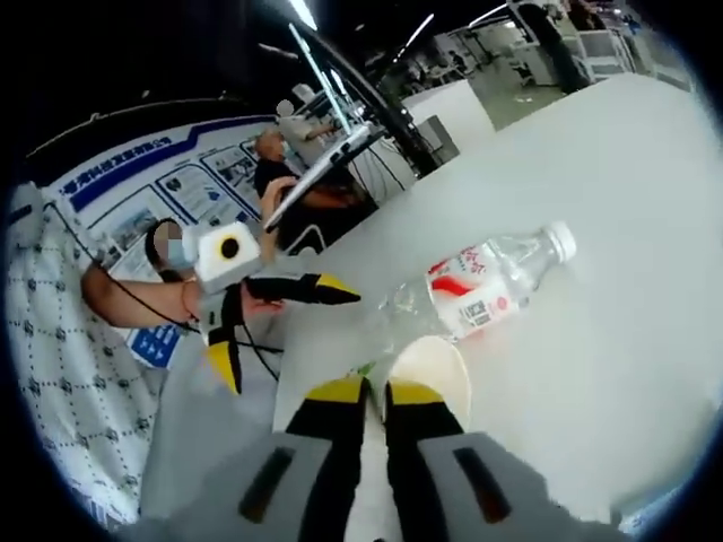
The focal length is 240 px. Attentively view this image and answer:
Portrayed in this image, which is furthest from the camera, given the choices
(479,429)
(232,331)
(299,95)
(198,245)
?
(299,95)

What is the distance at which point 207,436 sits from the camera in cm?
21.8

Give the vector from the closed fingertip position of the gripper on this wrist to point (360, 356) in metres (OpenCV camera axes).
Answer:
(-0.023, 0.033, 0.117)

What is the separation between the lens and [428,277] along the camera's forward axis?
6.72 inches

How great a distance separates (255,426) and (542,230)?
41.5cm

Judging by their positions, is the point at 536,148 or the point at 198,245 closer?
the point at 198,245

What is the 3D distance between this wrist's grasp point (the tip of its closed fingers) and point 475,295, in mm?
71

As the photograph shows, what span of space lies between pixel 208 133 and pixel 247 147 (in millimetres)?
766

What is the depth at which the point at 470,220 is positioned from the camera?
0.267 m

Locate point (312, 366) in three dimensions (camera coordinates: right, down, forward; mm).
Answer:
(-77, 120, 285)

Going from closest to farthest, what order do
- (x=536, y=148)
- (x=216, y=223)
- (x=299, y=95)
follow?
1. (x=536, y=148)
2. (x=216, y=223)
3. (x=299, y=95)

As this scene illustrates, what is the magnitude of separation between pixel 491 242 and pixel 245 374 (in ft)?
1.298

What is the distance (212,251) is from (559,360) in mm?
314

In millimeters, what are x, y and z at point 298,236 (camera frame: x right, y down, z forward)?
(-446, -229, 1387)

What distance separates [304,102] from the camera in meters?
3.702

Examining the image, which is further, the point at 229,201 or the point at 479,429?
the point at 229,201

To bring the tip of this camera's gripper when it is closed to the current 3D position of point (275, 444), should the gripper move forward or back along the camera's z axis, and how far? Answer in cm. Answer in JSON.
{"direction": "back", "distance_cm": 7.7}

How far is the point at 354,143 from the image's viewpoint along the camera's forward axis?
0.344m

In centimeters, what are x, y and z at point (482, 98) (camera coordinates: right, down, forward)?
(202.2, -319.9, 308.3)

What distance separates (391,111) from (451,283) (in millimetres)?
456

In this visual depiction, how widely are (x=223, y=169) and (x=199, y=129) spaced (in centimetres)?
89.7

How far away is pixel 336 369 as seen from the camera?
0.832ft

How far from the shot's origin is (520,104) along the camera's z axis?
6.894 feet

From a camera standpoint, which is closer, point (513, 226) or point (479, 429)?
point (479, 429)

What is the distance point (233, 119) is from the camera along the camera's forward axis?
2919mm

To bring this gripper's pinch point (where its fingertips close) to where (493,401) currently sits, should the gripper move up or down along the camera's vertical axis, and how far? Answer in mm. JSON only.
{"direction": "down", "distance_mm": 33}

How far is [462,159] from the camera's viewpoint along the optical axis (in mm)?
384
